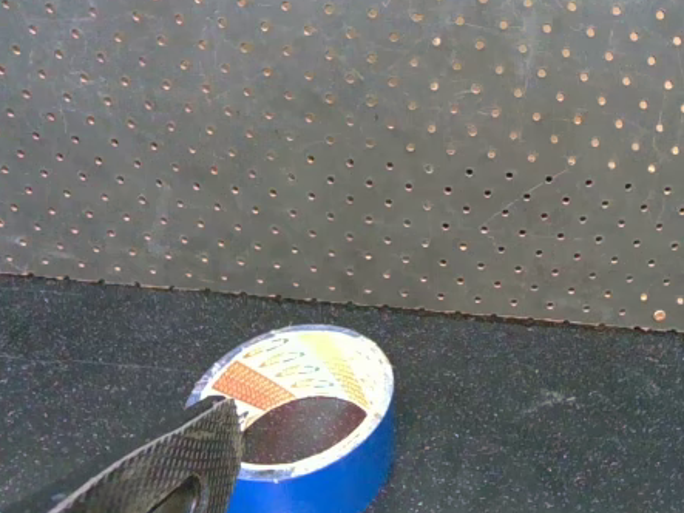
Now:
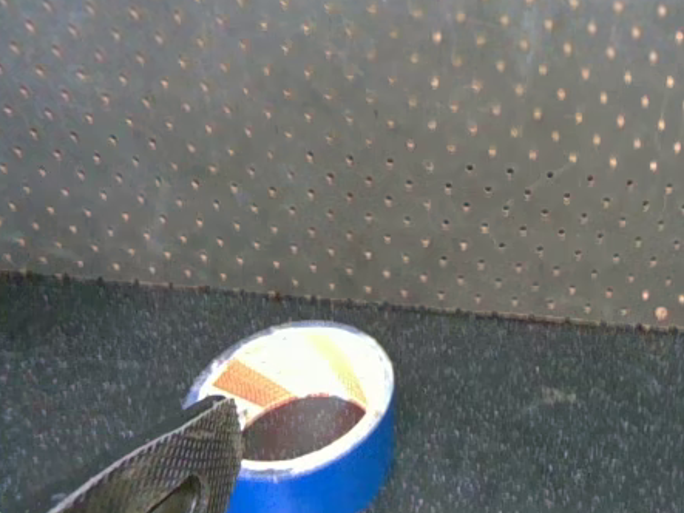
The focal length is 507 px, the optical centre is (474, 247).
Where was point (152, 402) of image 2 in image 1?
[152, 404]
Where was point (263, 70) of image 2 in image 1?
[264, 74]
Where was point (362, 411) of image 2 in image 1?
[362, 414]
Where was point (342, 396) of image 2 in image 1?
[342, 398]
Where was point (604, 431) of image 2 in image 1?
[603, 434]
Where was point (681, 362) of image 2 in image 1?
[680, 364]
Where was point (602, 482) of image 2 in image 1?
[602, 485]
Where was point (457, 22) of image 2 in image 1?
[456, 26]
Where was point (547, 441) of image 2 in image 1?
[546, 443]
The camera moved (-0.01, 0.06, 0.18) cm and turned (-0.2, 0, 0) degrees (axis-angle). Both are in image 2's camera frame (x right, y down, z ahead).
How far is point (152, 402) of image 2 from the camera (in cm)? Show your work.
Same point in image 1: (152, 404)
Lens distortion: small
Corrected for the turn = (152, 404) rotated by (0.2, 0, 0) degrees = (152, 402)
Parallax in x = 152 − 152 = 0 px, too small to triangulate
Estimated depth ≈ 27.6 cm
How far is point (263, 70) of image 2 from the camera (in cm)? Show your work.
Same point in image 1: (264, 74)
Lens distortion: small
Corrected for the turn = (264, 74) rotated by (0.2, 0, 0) degrees = (264, 72)
Parallax in y = 72 − 70 = 2 px, too small to triangulate
Estimated depth ≈ 30.7 cm
